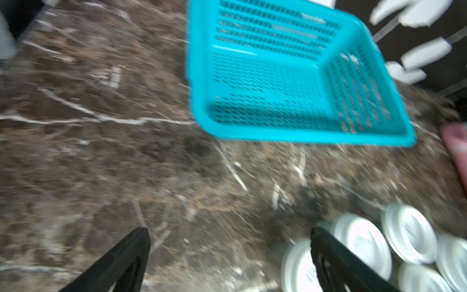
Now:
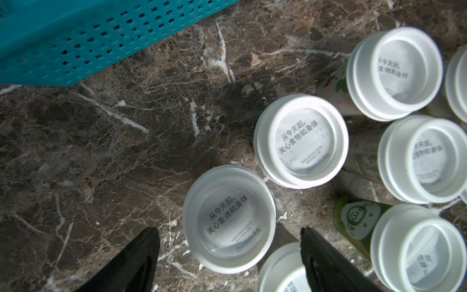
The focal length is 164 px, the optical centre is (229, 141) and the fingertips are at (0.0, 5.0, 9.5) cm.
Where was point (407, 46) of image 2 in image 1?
[416, 221]
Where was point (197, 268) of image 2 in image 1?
out of view
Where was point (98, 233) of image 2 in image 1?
[182, 249]
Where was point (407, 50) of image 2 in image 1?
[415, 223]
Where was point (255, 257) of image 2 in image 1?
out of view
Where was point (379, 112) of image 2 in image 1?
[403, 252]
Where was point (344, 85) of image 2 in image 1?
[379, 224]
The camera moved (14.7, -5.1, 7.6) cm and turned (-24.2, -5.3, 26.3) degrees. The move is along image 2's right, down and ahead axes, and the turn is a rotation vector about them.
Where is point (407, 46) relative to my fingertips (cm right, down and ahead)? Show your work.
In image 1: (416, 221)
Lens distortion: small
Without the rotation = (416, 221) rotated by (24.2, 5.3, -26.3) degrees = (457, 51)
Parallax in x = 457 - 407 = 50 px
Pixels from centre = 457 - 229 = 228 px
Depth = (focal length · move right - pixels from centre · move ahead) / parallax = (164 · 14.7 - 228 · 7.6) / 50 = (2410.8 - 1732.8) / 50 = 678 / 50 = 13.6 cm
Right of the camera ≈ 14.9 cm
Down from the camera ≈ -7.4 cm
From the fingertips = (right, down, depth) - fingertips = (14.9, -7.4, 13.6) - (0.0, 5.0, 9.5) = (14.9, -12.4, 4.1) cm
Would closing now pinch that exact spot? no
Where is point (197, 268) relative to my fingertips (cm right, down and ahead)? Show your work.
In image 1: out of view, so can't triangulate
Depth ≈ 18.8 cm
Right of the camera ≈ -3.7 cm
Down from the camera ≈ 13.6 cm
From the fingertips = (right, down, depth) - fingertips = (-3.7, 13.6, 18.8) - (0.0, 5.0, 9.5) = (-3.7, 8.6, 9.3) cm
Would closing now pinch that exact spot? no
